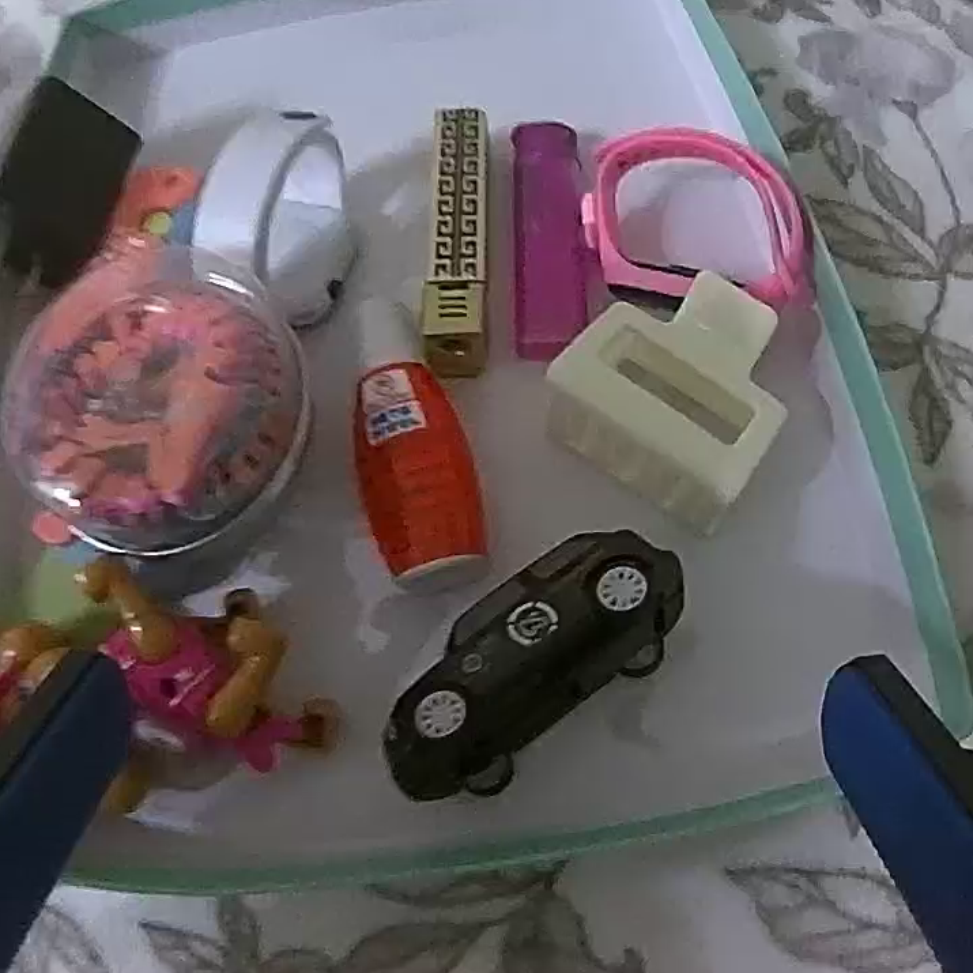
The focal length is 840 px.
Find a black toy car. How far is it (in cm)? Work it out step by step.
Location: (535, 659)
Endpoints: (389, 775), (671, 552)
Size in pixels = sqrt((671 - 389)^2 + (775 - 552)^2) = 360 px
Actual size ≈ 7.2 cm
Distance = focal length * actual size / size in pixels = 840 * 7.2 / 360 = 16.8 cm
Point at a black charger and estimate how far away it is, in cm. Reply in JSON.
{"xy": [53, 193], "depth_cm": 21.1}
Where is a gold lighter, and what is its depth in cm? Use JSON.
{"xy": [456, 234], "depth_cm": 21.7}
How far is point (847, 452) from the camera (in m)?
0.200
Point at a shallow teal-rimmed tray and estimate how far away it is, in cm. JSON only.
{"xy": [889, 434], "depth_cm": 17.8}
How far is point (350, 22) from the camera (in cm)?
28.9
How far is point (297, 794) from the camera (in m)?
0.176
